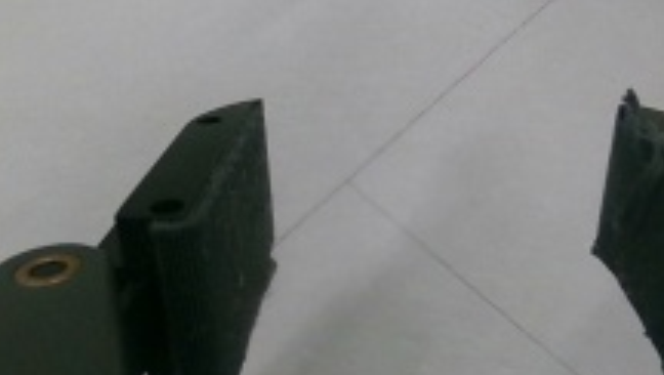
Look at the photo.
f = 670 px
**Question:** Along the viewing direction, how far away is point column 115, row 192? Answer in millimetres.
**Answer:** about 155 millimetres

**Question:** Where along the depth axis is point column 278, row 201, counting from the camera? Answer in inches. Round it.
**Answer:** about 6 inches

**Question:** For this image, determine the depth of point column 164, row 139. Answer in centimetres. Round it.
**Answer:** about 16 centimetres

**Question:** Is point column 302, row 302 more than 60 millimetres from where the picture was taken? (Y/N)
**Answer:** Y

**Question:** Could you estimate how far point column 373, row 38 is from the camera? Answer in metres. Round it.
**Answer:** about 0.17 metres

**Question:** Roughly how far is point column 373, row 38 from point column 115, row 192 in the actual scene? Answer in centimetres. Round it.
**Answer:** about 7 centimetres

